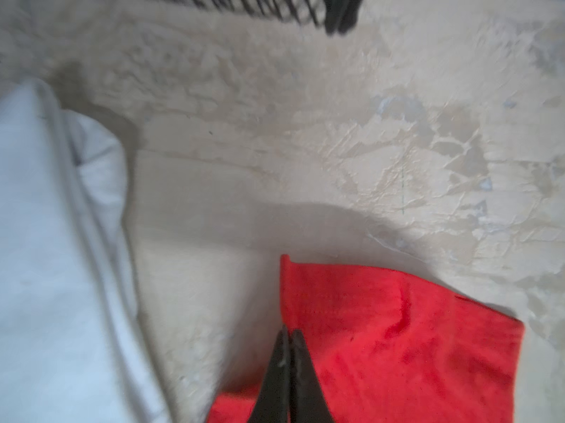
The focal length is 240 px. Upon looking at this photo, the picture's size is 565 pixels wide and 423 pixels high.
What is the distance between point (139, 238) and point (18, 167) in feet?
0.202

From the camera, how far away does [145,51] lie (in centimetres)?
14.7

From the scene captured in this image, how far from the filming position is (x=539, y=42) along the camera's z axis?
0.153 metres

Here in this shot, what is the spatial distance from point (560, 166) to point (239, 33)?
0.226 meters

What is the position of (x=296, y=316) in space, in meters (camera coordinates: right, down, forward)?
(0.009, 0.059, 0.145)

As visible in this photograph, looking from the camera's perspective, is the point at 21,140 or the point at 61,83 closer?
the point at 21,140

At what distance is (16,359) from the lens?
117 mm

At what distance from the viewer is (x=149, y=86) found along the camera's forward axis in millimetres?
146

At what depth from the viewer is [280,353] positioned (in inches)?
3.02

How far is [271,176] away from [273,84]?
54mm

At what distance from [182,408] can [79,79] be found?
0.193 m

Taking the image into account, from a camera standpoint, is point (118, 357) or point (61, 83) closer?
point (118, 357)

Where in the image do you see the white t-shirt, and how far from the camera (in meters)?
(18, 256), 0.119 meters

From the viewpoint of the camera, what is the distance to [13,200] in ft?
0.393

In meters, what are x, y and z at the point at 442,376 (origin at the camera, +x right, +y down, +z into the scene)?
(0.098, 0.094, 0.145)

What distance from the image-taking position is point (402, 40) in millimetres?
151

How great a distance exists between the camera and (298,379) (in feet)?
0.227
